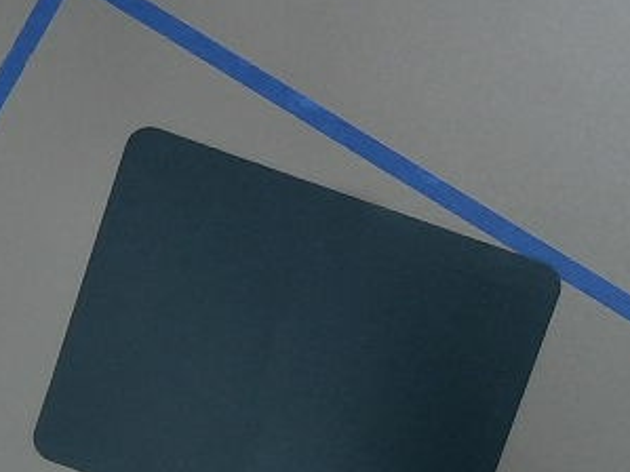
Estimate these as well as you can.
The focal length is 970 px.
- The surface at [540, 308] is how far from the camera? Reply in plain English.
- That's 0.438 metres.
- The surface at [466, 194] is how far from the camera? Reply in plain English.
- That's 0.439 metres.
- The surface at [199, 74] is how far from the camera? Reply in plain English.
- That's 0.446 metres.
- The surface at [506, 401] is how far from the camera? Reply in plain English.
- That's 0.441 metres.
